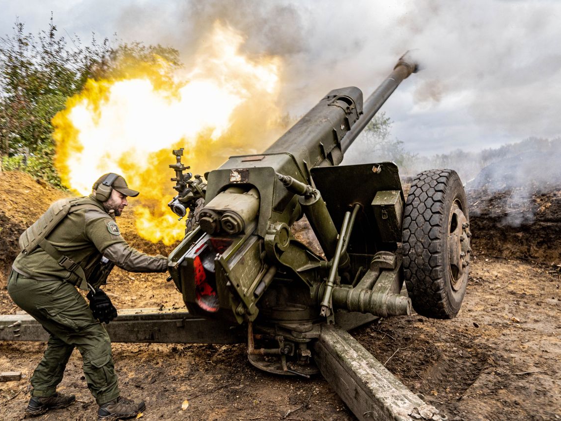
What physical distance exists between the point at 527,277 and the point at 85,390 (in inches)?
222

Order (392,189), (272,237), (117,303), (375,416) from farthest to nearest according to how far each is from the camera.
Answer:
(117,303), (392,189), (272,237), (375,416)

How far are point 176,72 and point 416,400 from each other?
652 cm

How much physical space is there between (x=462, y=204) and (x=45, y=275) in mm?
3570

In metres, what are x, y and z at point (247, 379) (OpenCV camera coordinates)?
(-0.27, 1.43, 3.57)

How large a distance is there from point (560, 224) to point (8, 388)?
7.06 metres

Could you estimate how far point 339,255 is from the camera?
3324mm

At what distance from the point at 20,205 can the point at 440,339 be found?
20.1 feet

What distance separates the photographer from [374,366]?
9.07ft

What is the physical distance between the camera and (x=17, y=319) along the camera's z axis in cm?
413

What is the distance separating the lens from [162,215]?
303 inches

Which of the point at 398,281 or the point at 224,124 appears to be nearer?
the point at 398,281

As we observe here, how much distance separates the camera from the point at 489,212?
23.0 ft

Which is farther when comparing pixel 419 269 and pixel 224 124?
pixel 224 124

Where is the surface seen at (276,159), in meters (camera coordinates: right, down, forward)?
(-0.04, -0.42, 3.46)

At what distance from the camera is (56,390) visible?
11.0 ft

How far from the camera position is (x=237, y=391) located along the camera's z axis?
3.37 m

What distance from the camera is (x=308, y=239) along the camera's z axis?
8010 mm

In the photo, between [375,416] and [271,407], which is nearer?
[375,416]

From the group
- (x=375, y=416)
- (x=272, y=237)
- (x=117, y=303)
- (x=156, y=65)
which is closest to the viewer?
(x=375, y=416)

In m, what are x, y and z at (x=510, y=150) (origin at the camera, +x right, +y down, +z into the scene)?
(5.03, -1.31, 9.42)

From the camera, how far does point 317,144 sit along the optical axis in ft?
13.8

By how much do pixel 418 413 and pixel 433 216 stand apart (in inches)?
63.4
